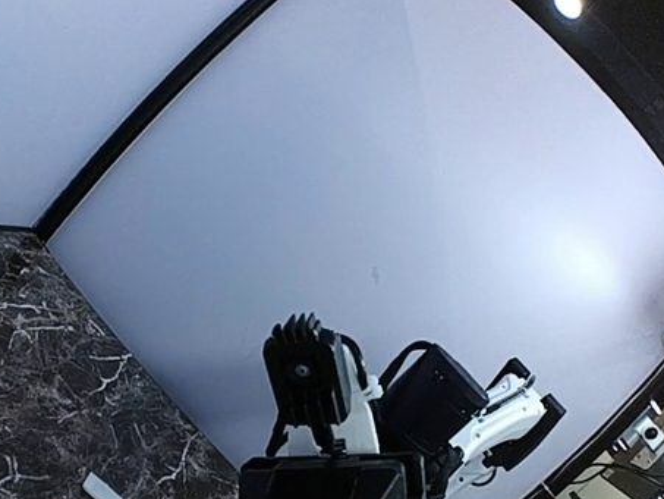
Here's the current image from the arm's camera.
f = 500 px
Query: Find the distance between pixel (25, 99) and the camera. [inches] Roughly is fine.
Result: 24 inches
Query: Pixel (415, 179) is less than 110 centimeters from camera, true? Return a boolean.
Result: true
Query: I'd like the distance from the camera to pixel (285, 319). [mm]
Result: 853 millimeters
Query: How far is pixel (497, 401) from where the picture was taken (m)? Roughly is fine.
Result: 0.50 meters
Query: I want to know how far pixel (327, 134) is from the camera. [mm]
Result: 859 millimeters
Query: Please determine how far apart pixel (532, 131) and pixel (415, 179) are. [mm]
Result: 232 millimeters
